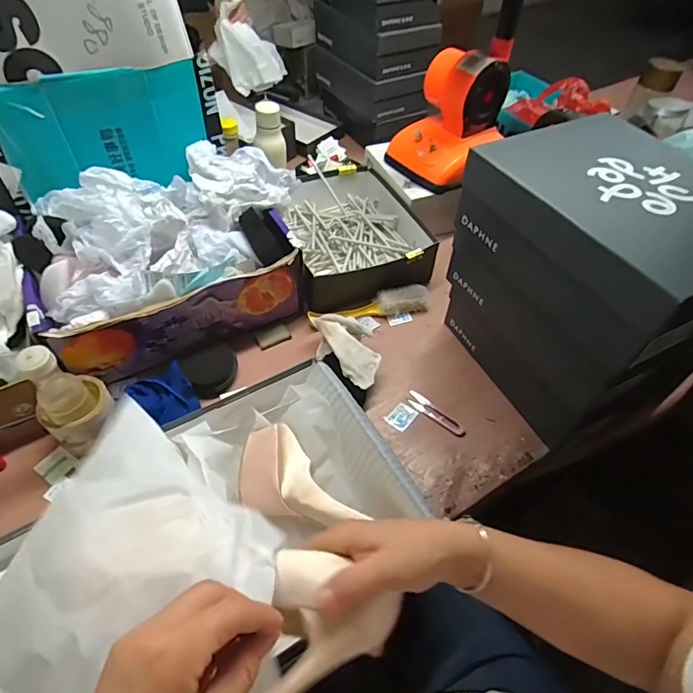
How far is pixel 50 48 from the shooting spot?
25.22 inches

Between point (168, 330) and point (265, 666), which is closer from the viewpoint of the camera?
point (265, 666)

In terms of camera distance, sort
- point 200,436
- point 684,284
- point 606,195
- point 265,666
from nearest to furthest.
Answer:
point 265,666 < point 606,195 < point 200,436 < point 684,284

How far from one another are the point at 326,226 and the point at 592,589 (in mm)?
768

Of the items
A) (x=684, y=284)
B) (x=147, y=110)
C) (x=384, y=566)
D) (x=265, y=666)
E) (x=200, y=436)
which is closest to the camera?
(x=384, y=566)

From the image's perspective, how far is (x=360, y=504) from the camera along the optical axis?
1.968 ft

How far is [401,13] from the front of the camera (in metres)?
0.98

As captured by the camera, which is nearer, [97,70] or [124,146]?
[97,70]

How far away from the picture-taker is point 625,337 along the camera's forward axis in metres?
0.46

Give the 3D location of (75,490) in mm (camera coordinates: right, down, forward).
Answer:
(-250, 133, 422)

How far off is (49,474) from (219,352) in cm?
28.9

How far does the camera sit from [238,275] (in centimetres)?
71.0

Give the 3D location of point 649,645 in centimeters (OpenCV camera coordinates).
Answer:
(22.8, 22.5, 34.5)

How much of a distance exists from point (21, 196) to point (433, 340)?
28.57 inches

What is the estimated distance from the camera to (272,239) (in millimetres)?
754

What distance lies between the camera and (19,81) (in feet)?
2.14

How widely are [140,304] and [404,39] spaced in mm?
844

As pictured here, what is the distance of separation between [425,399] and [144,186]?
0.59 m

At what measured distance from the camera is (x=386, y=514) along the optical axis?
572 mm

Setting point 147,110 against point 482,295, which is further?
point 147,110

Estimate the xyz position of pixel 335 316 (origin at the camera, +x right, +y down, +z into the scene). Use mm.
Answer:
(-18, -50, 761)

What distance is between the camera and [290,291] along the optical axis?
78.4cm

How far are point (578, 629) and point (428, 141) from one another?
2.740 ft
